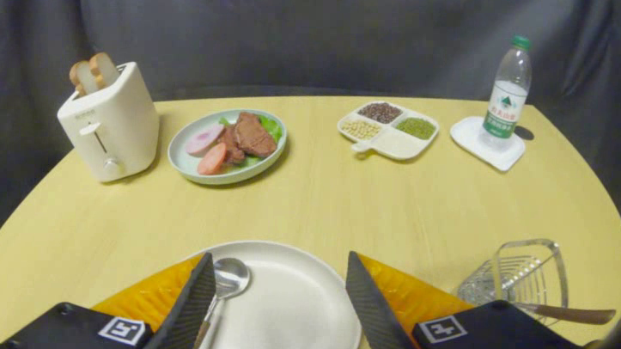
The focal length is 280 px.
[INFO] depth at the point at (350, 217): 35.4 cm
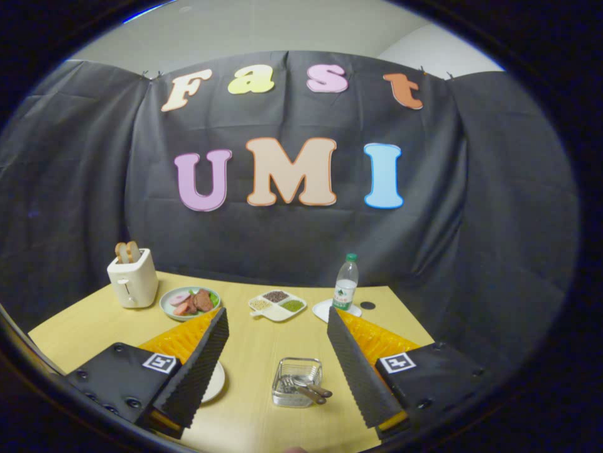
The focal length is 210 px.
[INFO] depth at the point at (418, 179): 76.0 cm
